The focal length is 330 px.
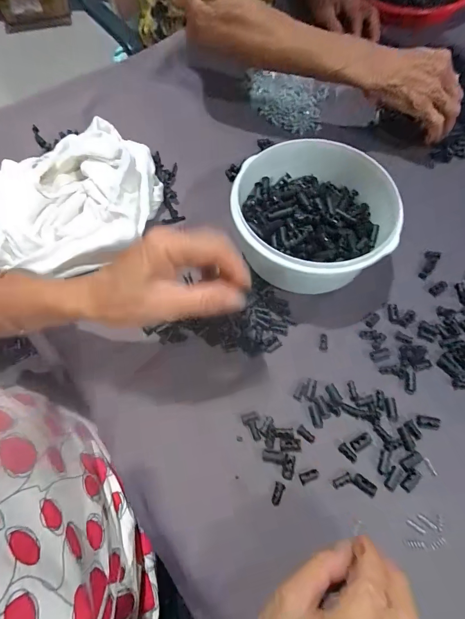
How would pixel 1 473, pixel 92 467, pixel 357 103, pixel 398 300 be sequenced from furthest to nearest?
1. pixel 357 103
2. pixel 398 300
3. pixel 92 467
4. pixel 1 473

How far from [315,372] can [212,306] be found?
0.470 feet

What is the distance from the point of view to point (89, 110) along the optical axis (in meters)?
0.489

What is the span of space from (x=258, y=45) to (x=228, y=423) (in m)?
0.430

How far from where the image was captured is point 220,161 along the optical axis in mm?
434

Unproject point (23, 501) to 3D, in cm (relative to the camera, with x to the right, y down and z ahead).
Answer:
(-13.9, 12.8, 21.8)

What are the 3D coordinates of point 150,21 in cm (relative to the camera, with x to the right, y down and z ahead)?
(-14.3, -50.4, 57.3)

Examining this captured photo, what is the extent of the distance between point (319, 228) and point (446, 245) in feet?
0.583

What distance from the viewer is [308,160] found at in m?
0.358

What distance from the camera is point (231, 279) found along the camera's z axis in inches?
9.58

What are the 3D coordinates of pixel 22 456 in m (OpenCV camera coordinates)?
(-0.150, 0.105, 0.234)

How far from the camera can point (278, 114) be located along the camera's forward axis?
1.540ft

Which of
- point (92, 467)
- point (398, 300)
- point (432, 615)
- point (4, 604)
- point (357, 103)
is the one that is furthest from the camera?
point (357, 103)

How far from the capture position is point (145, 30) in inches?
23.38

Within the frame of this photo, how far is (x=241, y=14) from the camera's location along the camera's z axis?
0.368 meters

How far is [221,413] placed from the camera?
1.010ft

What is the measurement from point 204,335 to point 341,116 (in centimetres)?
38.6

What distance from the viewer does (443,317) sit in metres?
0.343

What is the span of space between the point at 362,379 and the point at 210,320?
0.161m

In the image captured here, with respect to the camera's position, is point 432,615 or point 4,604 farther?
point 432,615

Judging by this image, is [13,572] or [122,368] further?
[122,368]

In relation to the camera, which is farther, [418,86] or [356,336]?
[418,86]

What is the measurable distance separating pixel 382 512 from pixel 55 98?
0.639 m
